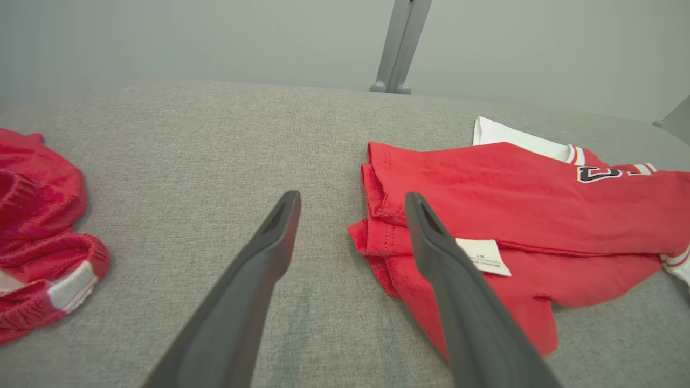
Point to any garment, then give the depth in cm. Not visible? Then just say 'none'.
x=517, y=215, 20cm
